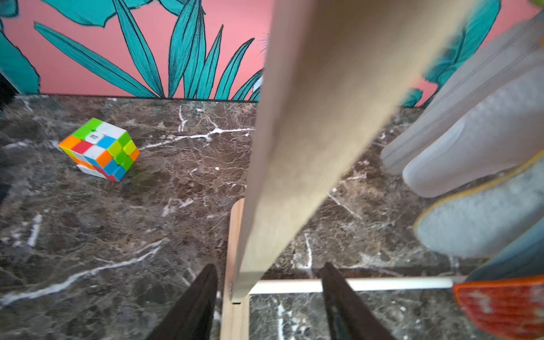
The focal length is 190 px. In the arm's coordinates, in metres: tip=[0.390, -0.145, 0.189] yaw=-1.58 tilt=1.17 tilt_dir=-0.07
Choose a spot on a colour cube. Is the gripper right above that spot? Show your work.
Colour cube: at (101, 148)
Going straight down, the gripper lands at: (267, 272)
Gap right in the picture: about -0.207 m
Gap up in the picture: about 0.156 m
Picture right, in the arm's axes = (cos(yaw), sin(yaw)) = (cos(-1.58), sin(-1.58)) = (-0.009, -1.000)
Picture up, in the arm's axes = (-sin(yaw), cos(yaw)) = (1.000, -0.009)
Move = gap right * picture right + gap up * picture up = -0.207 * (-0.009, -1.000) + 0.156 * (1.000, -0.009) = (0.158, 0.206) m
Target = tip + move = (0.390, -0.145) + (0.158, 0.206) = (0.548, 0.061) m
Length of the move = sqrt(0.158^2 + 0.206^2) = 0.260 m
Lined up (within 0.02 m)? 0.260 >= 0.02, so no
